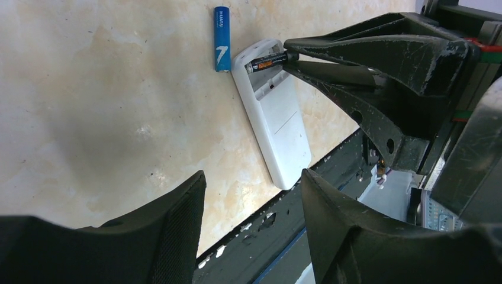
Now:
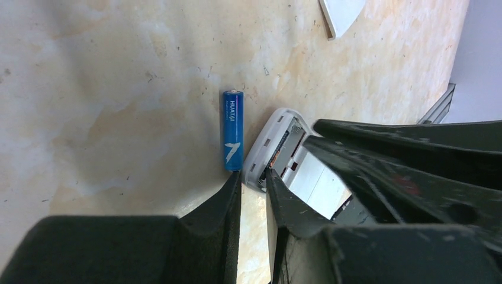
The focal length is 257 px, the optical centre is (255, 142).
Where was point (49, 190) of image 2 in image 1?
[93, 25]
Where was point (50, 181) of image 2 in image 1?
[95, 18]
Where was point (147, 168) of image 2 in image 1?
[159, 39]
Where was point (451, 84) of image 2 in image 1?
hidden
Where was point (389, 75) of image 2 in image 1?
hidden
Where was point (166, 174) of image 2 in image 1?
[173, 50]
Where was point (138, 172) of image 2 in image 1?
[153, 40]
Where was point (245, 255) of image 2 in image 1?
[237, 163]
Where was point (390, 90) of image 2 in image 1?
hidden
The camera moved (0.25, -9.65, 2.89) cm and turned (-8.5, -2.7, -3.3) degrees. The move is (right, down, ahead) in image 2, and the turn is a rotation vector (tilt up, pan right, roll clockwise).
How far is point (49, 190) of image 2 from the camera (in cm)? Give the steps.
Match in image 1: (93, 25)
Lens distortion: small
Without the rotation = (93, 25) rotated by (8.5, 2.7, 3.3) degrees = (105, -30)
Disparity in y = -30 - 190 = -220 px
Pixels from centre = -30 - 142 = -172 px
Depth = (focal length * move down - pixels from centre * move ahead) / disparity = (257 * (-9.65) - (-172) * 2.89) / (-220) = (-2480.05 - (-497.08)) / (-220) = -1982.97 / (-220) = 9.0 cm
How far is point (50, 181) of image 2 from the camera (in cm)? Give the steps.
Match in image 1: (95, 18)
Lens distortion: small
Without the rotation = (95, 18) rotated by (8.5, 2.7, 3.3) degrees = (107, -38)
Disparity in y = -38 - 181 = -219 px
Pixels from centre = -38 - 142 = -180 px
Depth = (focal length * move down - pixels from centre * move ahead) / disparity = (257 * (-9.65) - (-180) * 2.89) / (-219) = (-2480.05 - (-520.2)) / (-219) = -1959.85 / (-219) = 8.9 cm
